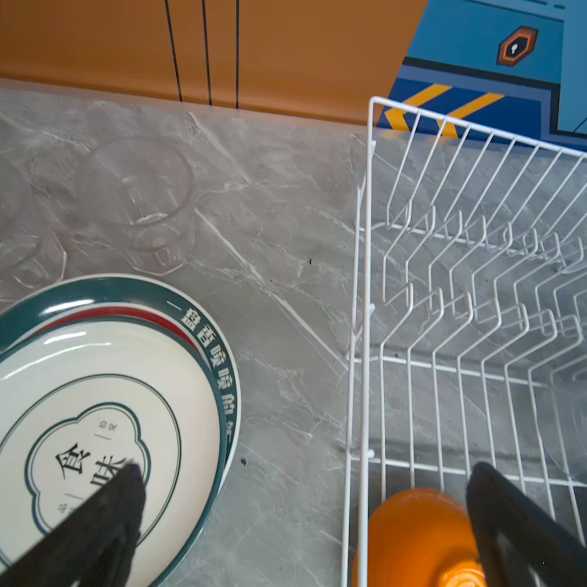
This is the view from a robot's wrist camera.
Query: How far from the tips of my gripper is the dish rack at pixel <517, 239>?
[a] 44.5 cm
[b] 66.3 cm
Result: [a]
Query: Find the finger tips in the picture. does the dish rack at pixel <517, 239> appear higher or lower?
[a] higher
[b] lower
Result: [a]
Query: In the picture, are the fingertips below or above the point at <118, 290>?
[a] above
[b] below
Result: [b]
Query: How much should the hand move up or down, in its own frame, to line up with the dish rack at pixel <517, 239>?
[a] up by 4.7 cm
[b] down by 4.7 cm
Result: [b]
